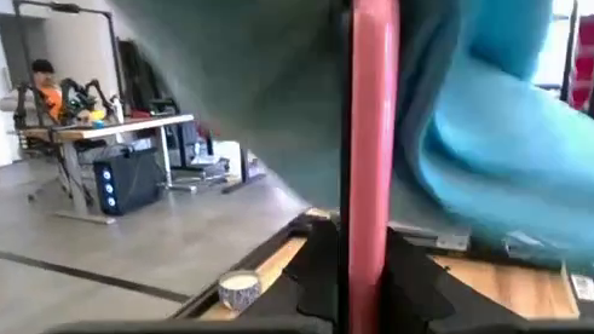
point (65, 213) camera distance ... 382 centimetres
camera range to point (212, 188) ... 440 centimetres
measured depth of point (132, 73) ... 451 centimetres
